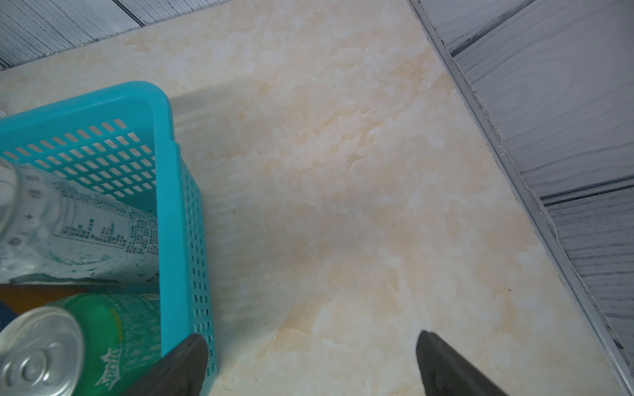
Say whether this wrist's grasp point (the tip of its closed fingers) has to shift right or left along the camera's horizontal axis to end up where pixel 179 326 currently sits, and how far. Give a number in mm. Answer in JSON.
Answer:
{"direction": "left", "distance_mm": 71}

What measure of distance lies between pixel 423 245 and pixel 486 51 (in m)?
0.236

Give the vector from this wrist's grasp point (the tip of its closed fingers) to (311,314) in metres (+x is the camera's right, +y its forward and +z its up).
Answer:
(-0.001, 0.113, -0.042)

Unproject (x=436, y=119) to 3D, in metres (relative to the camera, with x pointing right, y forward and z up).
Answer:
(0.140, 0.251, 0.093)

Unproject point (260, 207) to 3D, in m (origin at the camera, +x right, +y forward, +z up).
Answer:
(-0.057, 0.242, 0.000)

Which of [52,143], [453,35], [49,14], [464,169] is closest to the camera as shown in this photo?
[52,143]

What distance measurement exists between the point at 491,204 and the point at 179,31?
0.461 m

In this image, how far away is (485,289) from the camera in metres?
0.200

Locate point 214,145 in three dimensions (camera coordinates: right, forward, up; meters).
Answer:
(-0.119, 0.269, 0.071)

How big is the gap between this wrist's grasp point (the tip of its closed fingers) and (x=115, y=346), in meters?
0.110

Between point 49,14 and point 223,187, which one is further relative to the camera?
point 49,14

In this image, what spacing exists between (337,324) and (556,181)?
0.271 metres

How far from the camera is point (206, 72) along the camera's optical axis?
0.303 metres

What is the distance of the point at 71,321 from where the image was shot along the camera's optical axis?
0.373ft

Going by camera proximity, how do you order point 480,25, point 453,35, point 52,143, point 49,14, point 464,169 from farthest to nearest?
point 49,14 → point 453,35 → point 480,25 → point 464,169 → point 52,143

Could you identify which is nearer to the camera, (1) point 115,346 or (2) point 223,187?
(1) point 115,346

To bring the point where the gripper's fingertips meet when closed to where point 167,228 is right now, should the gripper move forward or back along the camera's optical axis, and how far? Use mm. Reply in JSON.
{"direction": "forward", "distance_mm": 38}

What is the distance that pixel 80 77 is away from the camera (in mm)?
327

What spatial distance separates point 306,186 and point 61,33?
463 mm

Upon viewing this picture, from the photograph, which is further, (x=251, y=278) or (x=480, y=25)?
(x=480, y=25)

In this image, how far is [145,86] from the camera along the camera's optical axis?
0.545ft

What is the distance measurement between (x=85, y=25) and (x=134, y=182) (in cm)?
32.1

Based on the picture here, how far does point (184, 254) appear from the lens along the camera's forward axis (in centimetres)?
12.9

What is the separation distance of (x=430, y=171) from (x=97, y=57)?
49.3 centimetres

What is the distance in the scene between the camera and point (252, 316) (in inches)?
8.36

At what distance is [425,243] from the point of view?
0.216 metres

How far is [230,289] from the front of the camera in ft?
0.725
